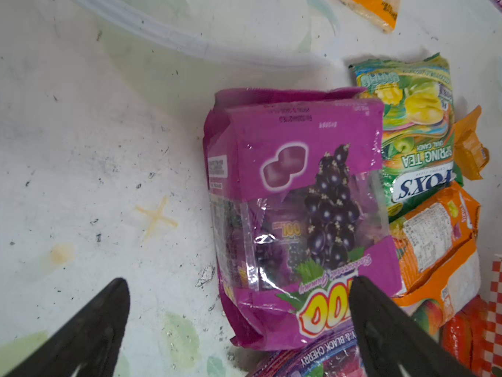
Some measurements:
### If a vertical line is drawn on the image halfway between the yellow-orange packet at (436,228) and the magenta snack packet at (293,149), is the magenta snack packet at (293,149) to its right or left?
left

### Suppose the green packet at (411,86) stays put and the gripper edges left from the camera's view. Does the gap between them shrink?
no

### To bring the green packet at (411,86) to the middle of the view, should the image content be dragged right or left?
left

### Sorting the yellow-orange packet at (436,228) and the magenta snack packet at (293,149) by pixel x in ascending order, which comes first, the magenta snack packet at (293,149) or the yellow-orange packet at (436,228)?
the magenta snack packet

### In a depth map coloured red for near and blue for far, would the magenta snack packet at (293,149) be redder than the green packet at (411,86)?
yes

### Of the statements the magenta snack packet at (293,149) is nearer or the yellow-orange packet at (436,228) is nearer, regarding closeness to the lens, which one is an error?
the yellow-orange packet is nearer

